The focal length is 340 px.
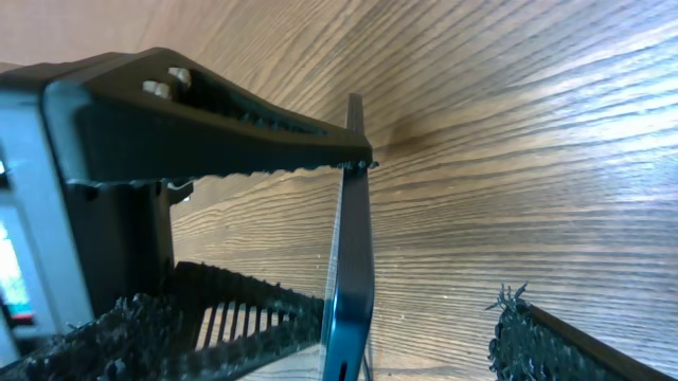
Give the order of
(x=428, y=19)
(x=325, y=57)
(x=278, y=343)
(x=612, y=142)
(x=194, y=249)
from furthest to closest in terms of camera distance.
(x=194, y=249)
(x=325, y=57)
(x=428, y=19)
(x=612, y=142)
(x=278, y=343)

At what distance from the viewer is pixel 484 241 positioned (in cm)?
20.4

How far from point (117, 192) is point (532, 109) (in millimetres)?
190

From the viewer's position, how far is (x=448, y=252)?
0.223 meters

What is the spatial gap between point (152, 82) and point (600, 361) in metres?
0.115

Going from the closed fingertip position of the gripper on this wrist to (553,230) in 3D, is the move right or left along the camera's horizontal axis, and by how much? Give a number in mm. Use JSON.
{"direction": "right", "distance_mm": 113}

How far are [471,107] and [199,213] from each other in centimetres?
44.4

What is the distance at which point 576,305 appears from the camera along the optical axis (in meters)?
0.172

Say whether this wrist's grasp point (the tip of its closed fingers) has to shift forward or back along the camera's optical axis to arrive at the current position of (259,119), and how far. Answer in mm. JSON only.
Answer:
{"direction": "forward", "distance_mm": 23}

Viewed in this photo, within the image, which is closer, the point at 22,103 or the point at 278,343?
the point at 22,103

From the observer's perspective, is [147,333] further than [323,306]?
No

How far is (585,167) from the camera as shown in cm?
16.5

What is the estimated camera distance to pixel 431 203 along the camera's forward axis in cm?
22.9

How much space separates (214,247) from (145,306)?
0.436 m

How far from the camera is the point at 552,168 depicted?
175 mm

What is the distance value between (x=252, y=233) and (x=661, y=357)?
35.6 cm

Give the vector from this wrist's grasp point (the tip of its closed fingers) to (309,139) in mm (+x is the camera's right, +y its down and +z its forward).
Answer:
(-8, -50, 7)

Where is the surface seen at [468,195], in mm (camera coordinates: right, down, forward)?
(81, 4, 209)

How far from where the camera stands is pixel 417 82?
229 millimetres

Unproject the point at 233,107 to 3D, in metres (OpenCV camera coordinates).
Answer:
(-0.036, -0.028, 0.119)

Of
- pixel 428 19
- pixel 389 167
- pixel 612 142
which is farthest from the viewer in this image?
pixel 389 167

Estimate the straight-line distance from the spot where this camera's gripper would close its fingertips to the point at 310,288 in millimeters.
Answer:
249

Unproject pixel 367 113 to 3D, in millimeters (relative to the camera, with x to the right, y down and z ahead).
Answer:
(24, -58, 263)

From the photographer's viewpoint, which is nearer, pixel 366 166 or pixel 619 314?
pixel 366 166

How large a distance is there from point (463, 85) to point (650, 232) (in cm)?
11.7

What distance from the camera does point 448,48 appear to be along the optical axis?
0.691ft

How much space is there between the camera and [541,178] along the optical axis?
0.179 metres
